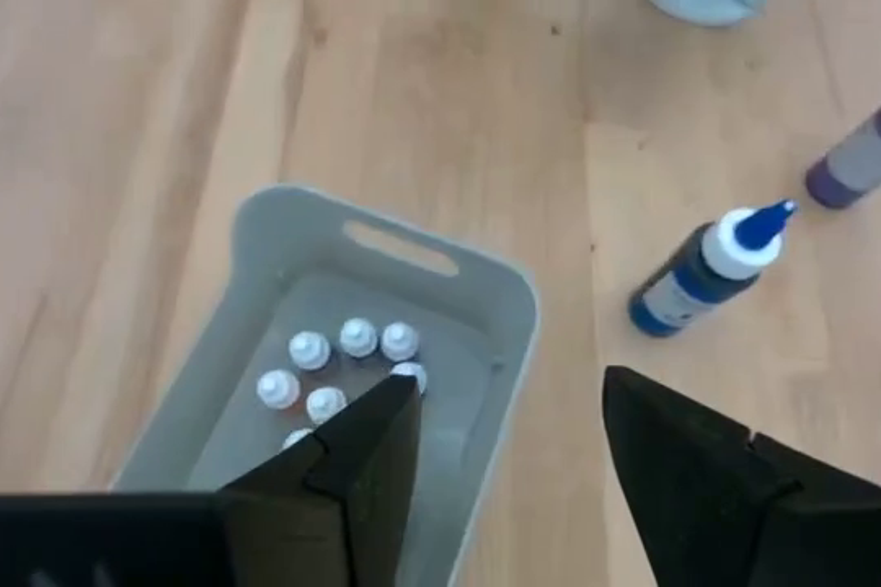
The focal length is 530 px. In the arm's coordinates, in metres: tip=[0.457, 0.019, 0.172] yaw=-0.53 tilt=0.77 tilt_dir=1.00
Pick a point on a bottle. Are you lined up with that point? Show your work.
Bottle: pixel (730, 247)
Spot straight below the gripper: (473, 459)
Gap right in the image ~ 0.098 m
Gap up in the image ~ 0.076 m
Image right, in the arm's axes = (cos(yaw), sin(yaw)) = (cos(-0.53), sin(-0.53)) = (0.863, -0.506)
Image up, in the arm's axes = (-sin(yaw), cos(yaw)) = (0.506, 0.863)
Move = gap right * image right + gap up * image up = 0.098 * (0.863, -0.506) + 0.076 * (0.506, 0.863) = (0.123, 0.016) m
New position = tip + move = (0.457, 0.019) + (0.123, 0.016) = (0.580, 0.035) m
Distance to move = sqrt(0.123**2 + 0.016**2) = 0.124 m
Lined up (within 0.02 m)? 0.124 >= 0.02, so no
